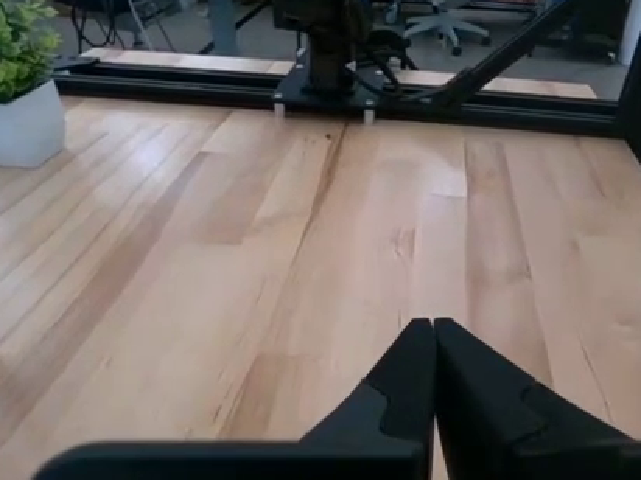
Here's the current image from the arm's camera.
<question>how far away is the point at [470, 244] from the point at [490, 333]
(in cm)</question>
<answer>A string stretched from the point at [490, 333] to the point at [470, 244] would measure 10.0 centimetres.</answer>
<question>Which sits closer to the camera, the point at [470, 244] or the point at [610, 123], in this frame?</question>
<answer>Of the point at [470, 244] and the point at [610, 123], the shallower in depth is the point at [470, 244].</answer>
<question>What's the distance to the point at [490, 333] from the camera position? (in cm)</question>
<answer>The depth at the point at [490, 333] is 32.8 centimetres.</answer>
